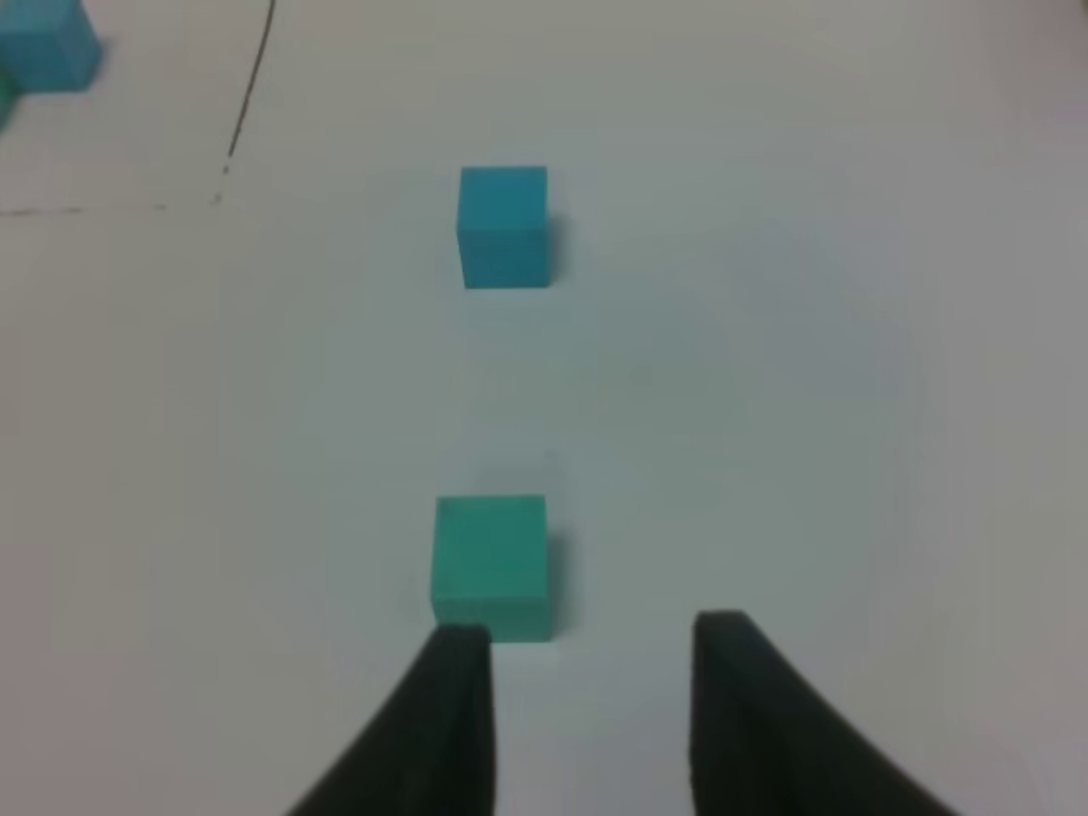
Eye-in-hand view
From the image, the width of the teal block located at [490, 566] is estimated at 41 mm.
For the blue block located at [505, 226] versus the teal block located at [490, 566], the deeper object is the blue block.
